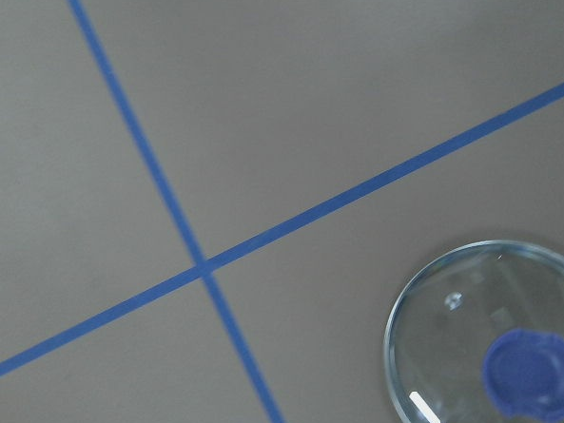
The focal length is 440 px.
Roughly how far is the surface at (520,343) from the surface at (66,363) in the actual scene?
13.5 inches
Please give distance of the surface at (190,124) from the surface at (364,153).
5.7 inches
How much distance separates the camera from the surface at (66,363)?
14.3 inches
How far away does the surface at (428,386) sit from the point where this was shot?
13.0 inches
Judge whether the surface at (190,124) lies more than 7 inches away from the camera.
yes
